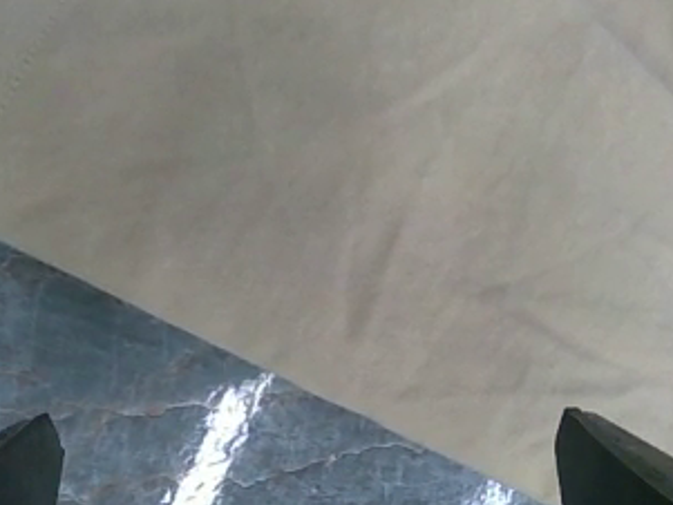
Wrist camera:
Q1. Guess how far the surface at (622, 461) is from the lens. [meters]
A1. 0.119 meters

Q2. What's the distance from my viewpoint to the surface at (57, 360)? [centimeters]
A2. 20.6 centimeters

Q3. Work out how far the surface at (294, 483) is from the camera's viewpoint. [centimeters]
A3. 22.8 centimeters

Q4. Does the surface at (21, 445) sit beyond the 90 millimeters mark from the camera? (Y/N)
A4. Y

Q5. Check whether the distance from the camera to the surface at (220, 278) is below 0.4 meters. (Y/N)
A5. Y

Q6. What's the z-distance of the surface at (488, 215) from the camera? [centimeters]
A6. 23.4 centimeters

